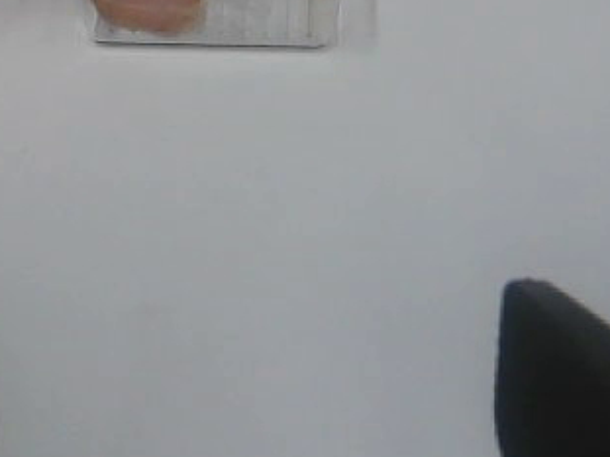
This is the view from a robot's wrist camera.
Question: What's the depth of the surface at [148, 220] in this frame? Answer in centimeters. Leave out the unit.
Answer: 41.4

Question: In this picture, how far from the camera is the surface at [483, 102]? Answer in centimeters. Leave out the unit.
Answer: 45.0

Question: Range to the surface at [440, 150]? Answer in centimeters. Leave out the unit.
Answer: 43.5

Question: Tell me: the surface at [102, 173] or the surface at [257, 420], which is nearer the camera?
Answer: surface at [257, 420]

